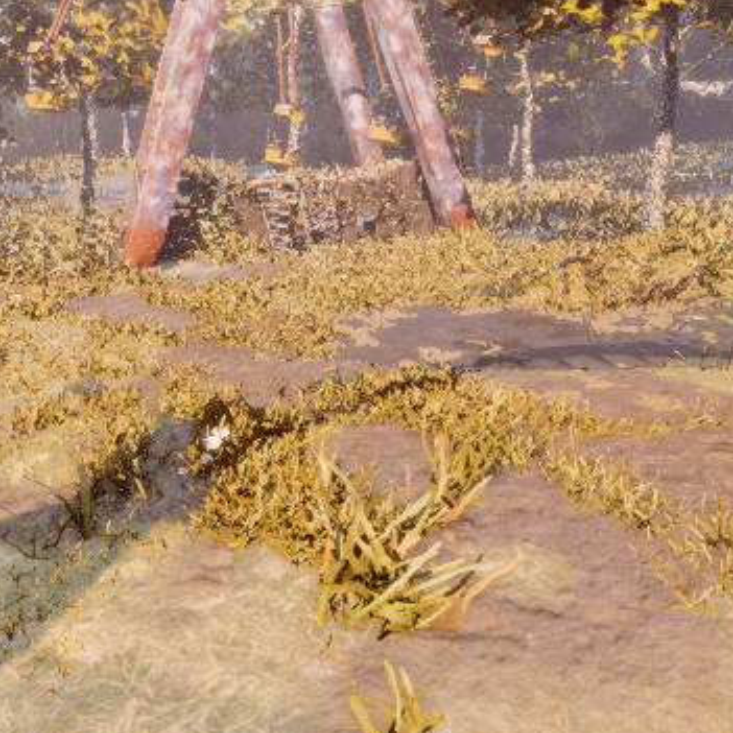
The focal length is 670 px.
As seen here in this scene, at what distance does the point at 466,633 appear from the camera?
19.2 ft

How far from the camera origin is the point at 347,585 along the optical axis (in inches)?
231

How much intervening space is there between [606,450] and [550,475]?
1.26m

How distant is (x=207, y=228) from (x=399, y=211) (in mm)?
9727

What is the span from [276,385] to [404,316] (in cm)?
833

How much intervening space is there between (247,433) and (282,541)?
2.49 metres

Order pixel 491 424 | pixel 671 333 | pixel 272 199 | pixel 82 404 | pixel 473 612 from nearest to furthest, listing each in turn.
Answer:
pixel 473 612, pixel 491 424, pixel 82 404, pixel 671 333, pixel 272 199

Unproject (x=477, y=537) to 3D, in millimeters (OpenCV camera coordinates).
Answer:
(1132, 1825, 7338)

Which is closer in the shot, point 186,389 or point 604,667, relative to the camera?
point 604,667

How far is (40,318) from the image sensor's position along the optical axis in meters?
16.2

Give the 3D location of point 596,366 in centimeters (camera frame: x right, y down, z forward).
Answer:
(481, 0, 1507)

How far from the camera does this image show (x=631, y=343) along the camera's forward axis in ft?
55.4

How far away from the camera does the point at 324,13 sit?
3359 centimetres

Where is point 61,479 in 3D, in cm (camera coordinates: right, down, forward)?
(-407, 150, 844)

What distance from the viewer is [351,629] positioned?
5.84 m

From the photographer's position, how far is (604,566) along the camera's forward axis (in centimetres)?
688

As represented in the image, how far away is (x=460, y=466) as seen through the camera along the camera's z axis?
8.28 m

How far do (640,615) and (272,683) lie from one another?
3.27 m

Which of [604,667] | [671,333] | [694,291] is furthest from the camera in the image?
[694,291]

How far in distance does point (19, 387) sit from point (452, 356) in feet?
30.5

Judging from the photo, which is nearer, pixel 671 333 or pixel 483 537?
pixel 483 537

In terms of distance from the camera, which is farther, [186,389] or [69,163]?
[69,163]

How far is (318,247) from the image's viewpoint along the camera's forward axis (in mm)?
29787
